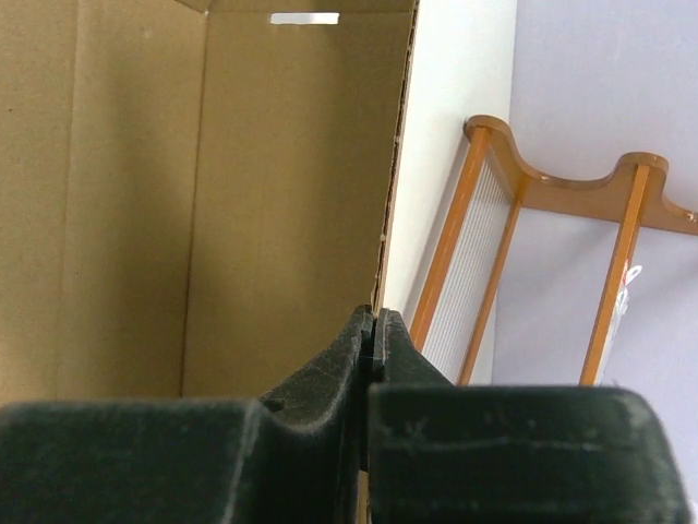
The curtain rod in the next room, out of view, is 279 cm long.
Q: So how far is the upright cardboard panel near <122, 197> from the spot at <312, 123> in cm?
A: 7.5
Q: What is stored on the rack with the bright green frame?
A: The rack's frame is not green; it is an orange-brown colour.
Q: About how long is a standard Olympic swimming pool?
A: A standard Olympic swimming pool is 50 metres long.
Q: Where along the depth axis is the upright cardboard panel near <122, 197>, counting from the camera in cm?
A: 18.3
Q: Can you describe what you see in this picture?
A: Your dark gripper is at the edge of an open brown cardboard box, with an orange-brown rack beside it against pale surfaces.
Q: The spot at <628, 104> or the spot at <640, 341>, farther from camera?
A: spot at <640, 341>
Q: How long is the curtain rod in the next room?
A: The curtain rod in the next room is 279 cm long.
